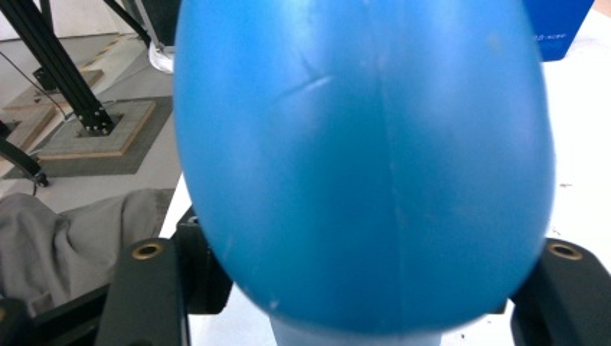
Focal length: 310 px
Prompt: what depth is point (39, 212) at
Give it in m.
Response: 0.348 metres

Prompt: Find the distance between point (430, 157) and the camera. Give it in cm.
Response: 4.7 centimetres

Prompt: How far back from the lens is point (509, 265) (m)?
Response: 0.058 metres

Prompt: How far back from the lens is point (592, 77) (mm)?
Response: 309 millimetres

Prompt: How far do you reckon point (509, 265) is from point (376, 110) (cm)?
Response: 4.0 centimetres

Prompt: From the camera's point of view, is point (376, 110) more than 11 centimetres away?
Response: Nope

